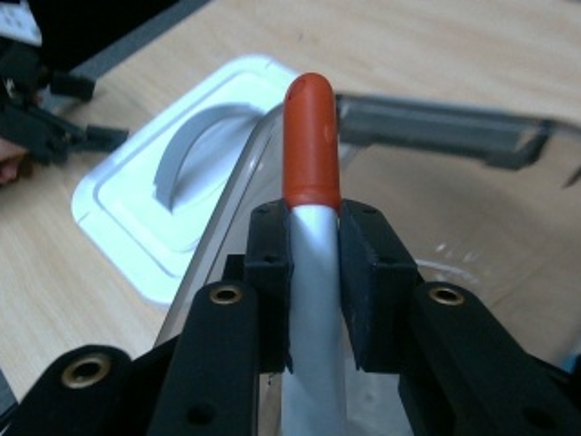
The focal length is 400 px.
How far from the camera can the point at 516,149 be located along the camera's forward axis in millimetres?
188

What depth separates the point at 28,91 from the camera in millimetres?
324

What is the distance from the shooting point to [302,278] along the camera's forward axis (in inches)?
3.59

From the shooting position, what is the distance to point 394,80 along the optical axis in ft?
1.25

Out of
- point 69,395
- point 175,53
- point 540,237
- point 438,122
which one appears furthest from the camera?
point 175,53

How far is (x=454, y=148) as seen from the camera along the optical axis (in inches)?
7.91

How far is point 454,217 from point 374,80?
0.16 meters

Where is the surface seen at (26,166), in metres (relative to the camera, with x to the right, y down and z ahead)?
(-0.262, -0.051, 0.377)

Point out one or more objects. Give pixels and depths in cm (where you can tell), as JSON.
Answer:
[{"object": "white lid", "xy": [162, 191], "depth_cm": 32.3}, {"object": "red cap", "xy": [309, 144]}]

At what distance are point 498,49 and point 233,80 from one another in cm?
25.8

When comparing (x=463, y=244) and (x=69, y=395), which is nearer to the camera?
(x=69, y=395)

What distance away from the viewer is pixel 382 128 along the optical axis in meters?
0.20

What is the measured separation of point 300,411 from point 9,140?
0.34 meters

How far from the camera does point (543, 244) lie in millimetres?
284

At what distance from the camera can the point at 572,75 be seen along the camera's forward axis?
1.177ft

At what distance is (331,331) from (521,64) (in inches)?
15.33

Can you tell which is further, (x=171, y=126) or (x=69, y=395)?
(x=171, y=126)

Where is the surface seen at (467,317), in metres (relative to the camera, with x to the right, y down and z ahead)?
(0.029, 0.016, 0.066)
